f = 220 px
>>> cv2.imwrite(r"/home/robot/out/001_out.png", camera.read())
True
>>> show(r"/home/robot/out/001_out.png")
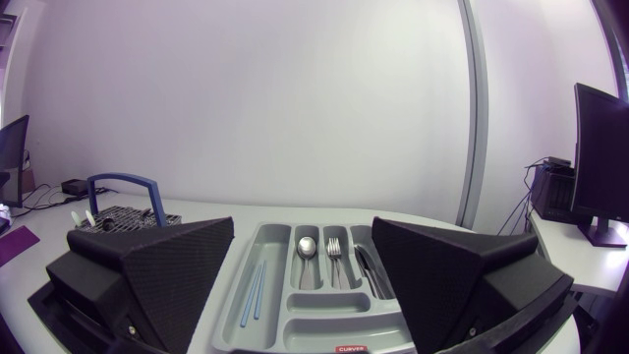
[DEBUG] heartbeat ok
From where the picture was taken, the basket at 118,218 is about 32.8cm away.
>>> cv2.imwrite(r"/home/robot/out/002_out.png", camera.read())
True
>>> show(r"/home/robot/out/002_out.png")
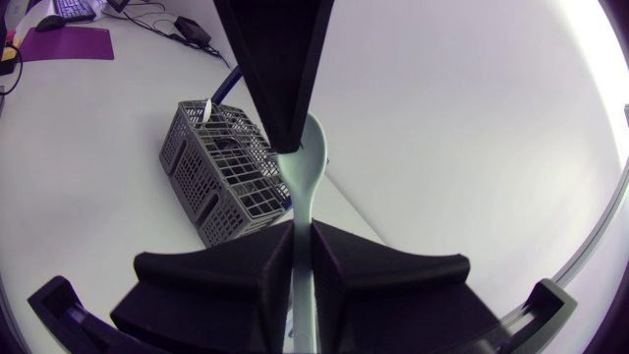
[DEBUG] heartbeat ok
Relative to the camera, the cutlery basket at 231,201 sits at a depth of 25.4cm.
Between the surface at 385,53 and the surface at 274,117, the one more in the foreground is the surface at 274,117.
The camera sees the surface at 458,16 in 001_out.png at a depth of 67.1cm.
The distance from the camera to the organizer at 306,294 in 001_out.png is 30.5cm.
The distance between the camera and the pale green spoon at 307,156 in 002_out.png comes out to 10.8cm.
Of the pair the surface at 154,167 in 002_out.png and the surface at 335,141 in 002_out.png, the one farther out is the surface at 335,141 in 002_out.png.
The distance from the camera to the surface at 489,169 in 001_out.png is 79.6cm.
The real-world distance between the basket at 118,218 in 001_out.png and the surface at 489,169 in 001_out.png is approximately 134.7cm.
